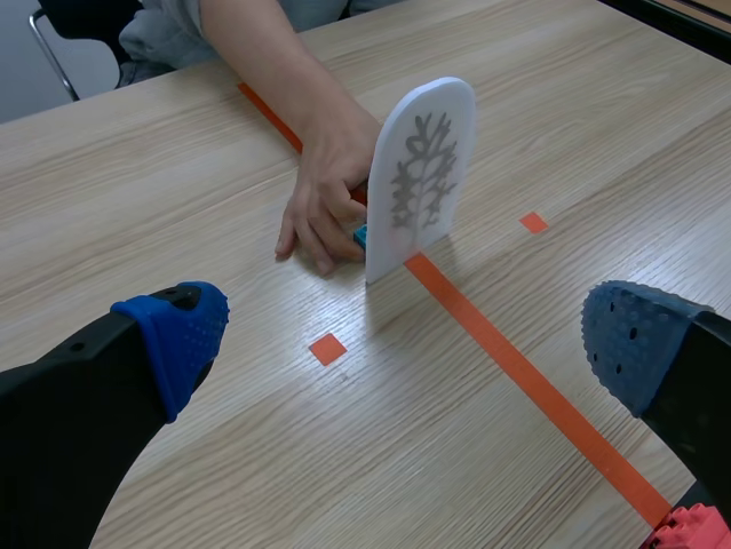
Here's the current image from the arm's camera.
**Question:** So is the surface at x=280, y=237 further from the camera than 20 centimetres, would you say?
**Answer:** yes

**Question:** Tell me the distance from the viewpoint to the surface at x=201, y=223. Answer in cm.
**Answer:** 38.6

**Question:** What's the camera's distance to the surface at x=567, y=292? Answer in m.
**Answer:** 0.354

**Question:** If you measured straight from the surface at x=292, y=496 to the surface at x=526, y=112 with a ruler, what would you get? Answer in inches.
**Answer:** 17.1

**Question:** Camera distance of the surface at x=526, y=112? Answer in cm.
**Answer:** 48.3

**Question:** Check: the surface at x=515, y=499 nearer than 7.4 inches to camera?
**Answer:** no

